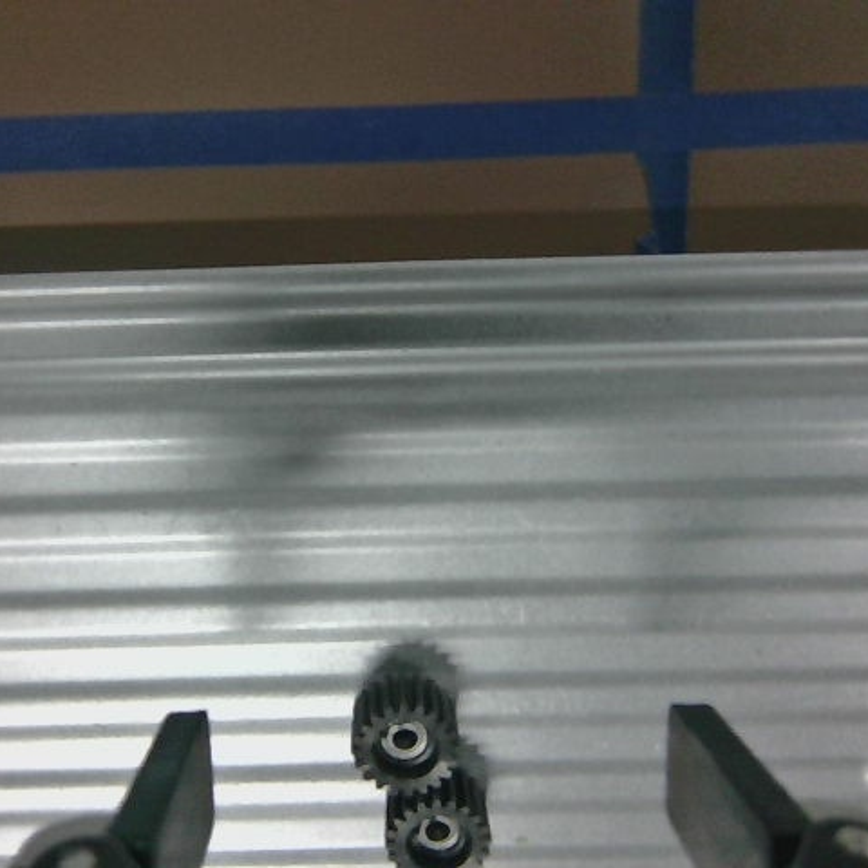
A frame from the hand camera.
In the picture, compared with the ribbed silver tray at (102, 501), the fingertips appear lower.
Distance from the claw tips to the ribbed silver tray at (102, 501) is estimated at 8.1 cm.
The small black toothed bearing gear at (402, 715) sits 0.8 cm from the gripper's fingertips.
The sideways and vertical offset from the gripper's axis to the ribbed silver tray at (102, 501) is 6.7 cm left and 4.4 cm up.
